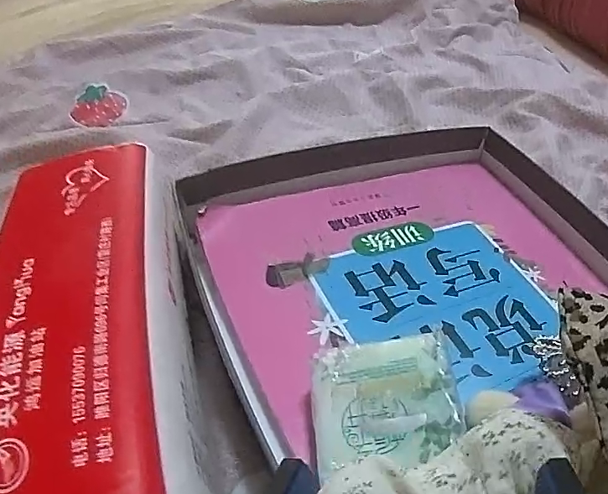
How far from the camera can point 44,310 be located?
153 mm

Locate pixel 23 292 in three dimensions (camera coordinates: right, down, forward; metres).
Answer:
(-0.098, 0.011, 0.160)

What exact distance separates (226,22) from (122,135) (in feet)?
0.912

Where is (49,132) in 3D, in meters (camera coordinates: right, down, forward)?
(-0.231, -0.108, 0.415)

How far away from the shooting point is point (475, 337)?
24.1 centimetres

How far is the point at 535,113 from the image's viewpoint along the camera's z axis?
42.5cm

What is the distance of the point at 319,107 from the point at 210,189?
17.0 cm

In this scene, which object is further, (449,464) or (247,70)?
(247,70)

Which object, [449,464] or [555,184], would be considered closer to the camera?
[449,464]

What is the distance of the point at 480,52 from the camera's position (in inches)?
22.34

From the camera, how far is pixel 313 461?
0.192m

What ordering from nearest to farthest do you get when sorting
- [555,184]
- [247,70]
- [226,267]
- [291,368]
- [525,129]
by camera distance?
[291,368]
[226,267]
[555,184]
[525,129]
[247,70]

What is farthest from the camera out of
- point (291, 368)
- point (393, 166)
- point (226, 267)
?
point (393, 166)

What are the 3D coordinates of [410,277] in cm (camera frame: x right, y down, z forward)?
(5.7, 1.6, 27.4)

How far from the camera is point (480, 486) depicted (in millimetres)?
129

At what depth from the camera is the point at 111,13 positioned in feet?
2.421

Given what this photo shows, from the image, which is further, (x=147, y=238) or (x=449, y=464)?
(x=147, y=238)

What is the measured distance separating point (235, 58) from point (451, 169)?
26.6 centimetres

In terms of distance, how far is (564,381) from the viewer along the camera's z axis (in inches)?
7.45

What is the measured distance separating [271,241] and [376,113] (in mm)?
195

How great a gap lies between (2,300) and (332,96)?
13.65 inches

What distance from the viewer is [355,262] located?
282 mm

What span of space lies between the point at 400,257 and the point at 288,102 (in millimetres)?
211
